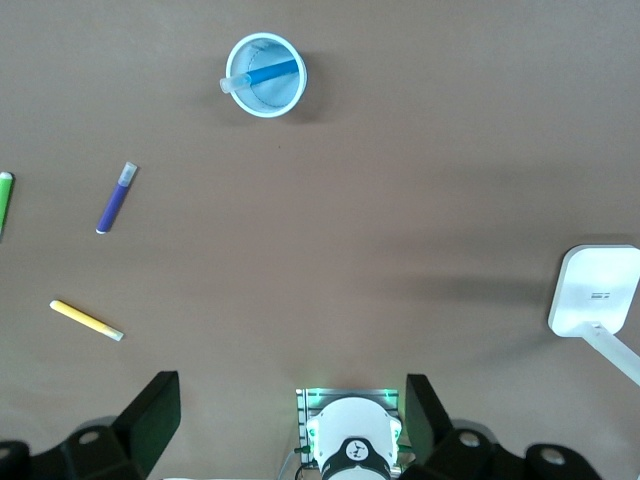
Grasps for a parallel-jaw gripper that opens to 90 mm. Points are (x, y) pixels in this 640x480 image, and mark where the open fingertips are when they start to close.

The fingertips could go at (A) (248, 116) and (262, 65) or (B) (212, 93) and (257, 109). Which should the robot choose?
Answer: A

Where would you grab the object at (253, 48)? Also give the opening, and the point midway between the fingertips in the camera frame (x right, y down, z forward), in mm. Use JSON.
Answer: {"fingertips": [[220, 47], [277, 82]], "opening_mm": 76, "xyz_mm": [-86, -207, 453]}

